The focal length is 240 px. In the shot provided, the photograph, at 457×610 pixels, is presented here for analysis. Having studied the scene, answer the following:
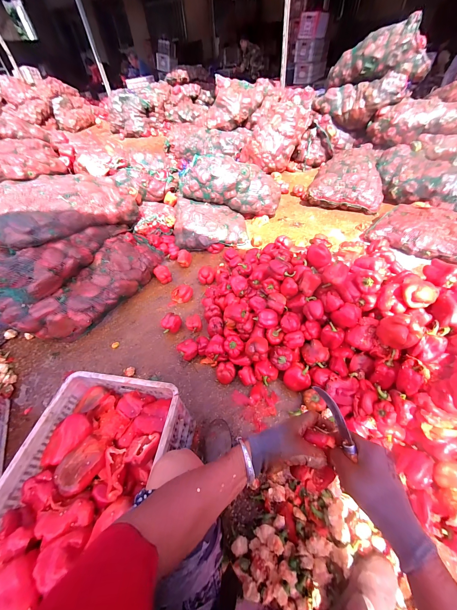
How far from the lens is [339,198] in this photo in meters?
1.824

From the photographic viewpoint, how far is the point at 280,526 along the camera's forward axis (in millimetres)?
636

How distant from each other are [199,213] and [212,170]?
0.921ft

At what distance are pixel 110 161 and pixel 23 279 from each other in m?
1.092

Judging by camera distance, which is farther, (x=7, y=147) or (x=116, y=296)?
(x=7, y=147)

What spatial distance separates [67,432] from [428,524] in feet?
3.340

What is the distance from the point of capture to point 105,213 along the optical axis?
133.9 cm

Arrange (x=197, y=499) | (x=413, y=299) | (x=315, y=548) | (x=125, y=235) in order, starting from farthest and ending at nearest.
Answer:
(x=125, y=235) → (x=413, y=299) → (x=315, y=548) → (x=197, y=499)

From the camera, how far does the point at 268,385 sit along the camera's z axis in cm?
95.1

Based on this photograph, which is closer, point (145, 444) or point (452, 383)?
point (145, 444)

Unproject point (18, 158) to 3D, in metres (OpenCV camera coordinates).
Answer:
(-1.267, -0.883, 1.419)

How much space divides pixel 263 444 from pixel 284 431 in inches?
1.67

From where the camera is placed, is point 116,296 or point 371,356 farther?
point 116,296

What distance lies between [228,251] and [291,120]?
174.0 centimetres

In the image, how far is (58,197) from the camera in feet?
4.081

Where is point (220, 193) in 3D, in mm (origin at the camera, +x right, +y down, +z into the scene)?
(-57, -774, 1636)

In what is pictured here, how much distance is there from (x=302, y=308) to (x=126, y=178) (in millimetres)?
1547

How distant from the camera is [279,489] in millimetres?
702

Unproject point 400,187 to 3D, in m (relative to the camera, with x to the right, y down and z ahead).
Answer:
(1.319, -0.896, 1.800)

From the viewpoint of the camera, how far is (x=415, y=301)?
773mm

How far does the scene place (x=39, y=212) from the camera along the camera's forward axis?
1.156 m

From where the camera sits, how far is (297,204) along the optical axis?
2044mm

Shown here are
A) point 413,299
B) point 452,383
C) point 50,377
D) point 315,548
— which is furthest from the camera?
point 50,377
